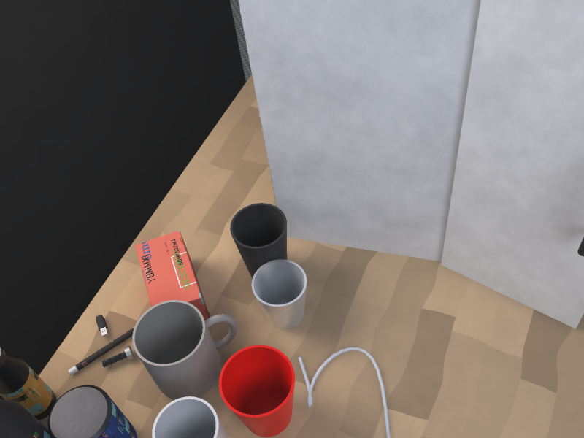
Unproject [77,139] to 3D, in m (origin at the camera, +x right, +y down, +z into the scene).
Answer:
(-0.419, -0.156, 1.254)

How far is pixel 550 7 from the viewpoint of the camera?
1.824 feet

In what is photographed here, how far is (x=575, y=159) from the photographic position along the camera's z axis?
0.655 m

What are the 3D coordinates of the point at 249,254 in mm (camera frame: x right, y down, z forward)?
(-57, 47, 862)

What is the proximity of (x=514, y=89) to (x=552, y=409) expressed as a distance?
407 mm

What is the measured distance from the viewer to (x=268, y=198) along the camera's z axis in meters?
1.046

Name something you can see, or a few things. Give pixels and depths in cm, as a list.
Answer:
- cup (259, 388): 83.2 cm

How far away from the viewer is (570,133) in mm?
637

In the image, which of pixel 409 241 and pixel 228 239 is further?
pixel 228 239

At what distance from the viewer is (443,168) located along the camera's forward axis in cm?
78.7

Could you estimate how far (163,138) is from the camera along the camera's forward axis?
154.0 cm

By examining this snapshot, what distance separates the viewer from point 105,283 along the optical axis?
0.974 metres

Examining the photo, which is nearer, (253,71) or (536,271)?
(253,71)

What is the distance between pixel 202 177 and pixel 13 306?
0.461 metres

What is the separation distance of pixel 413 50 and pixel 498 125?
0.122 m

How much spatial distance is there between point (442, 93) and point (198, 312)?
0.391m

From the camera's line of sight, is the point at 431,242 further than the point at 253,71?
Yes

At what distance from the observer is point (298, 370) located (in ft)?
2.810
